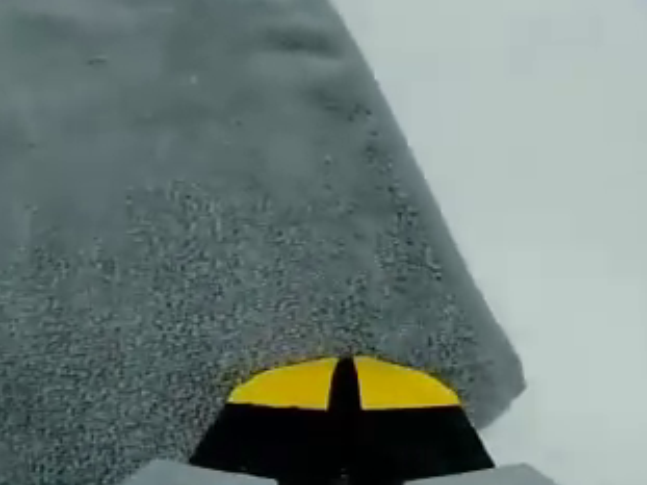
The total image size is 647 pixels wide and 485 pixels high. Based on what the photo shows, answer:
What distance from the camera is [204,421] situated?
0.113 meters

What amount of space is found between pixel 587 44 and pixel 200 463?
0.862 ft

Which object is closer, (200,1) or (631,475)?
(631,475)

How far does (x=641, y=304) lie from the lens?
0.148m

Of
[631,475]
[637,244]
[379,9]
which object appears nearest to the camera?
[631,475]

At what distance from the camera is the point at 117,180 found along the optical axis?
13.5 cm

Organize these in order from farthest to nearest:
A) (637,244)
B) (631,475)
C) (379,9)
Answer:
(379,9) → (637,244) → (631,475)

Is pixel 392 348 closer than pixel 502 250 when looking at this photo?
Yes

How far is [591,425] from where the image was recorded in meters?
0.129

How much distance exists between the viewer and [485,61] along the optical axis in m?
0.183

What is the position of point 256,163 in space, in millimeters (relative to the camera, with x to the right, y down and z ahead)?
(-22, -26, 141)

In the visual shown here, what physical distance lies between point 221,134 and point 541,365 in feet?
0.449

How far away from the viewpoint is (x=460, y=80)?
6.95 inches

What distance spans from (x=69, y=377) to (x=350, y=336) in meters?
0.085

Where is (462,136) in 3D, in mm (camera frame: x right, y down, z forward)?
(56, -41, 166)

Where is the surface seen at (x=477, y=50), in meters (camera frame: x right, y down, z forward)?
(0.073, -0.088, 0.184)

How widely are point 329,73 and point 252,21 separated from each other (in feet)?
0.139

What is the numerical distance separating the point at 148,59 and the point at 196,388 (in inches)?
4.83

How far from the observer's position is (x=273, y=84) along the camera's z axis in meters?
0.154

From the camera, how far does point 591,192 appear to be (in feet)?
0.537

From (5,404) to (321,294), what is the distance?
10.8 centimetres

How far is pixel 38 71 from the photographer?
0.479 feet

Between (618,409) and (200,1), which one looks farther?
(200,1)
